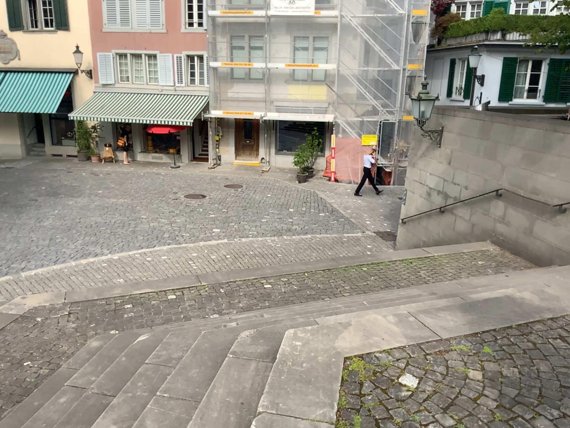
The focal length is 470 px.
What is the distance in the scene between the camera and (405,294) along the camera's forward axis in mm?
3537

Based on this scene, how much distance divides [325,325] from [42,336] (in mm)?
3464

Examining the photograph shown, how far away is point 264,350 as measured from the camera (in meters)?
2.74

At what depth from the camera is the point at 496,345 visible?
2.65 meters

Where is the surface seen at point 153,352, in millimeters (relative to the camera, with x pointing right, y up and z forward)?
(-893, -972, 3309)

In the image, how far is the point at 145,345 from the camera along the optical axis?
3.52 meters

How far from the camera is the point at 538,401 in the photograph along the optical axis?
2.20 m

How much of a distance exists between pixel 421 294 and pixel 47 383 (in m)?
2.97

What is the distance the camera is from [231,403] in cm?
231

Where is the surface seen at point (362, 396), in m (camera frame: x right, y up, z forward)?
(0.38, -0.85, 2.19)

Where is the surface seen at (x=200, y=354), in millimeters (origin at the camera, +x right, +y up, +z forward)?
(-509, -893, 2992)

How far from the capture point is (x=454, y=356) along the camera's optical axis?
2541 mm

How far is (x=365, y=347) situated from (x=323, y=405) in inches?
22.5

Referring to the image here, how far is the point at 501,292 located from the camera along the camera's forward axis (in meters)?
3.38

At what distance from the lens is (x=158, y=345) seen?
11.2 feet
